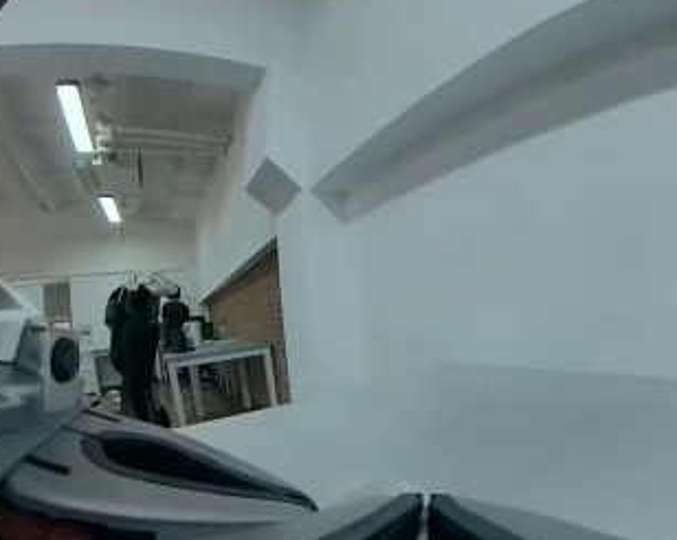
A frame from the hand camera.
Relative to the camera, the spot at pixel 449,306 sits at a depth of 37.3 in.
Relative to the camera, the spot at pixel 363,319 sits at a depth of 55.2 in.
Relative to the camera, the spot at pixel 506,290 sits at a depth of 30.0 in.
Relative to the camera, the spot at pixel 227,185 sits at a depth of 144.9 in.
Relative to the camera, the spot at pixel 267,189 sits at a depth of 66.4 in.
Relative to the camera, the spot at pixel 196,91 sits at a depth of 128.9 in.
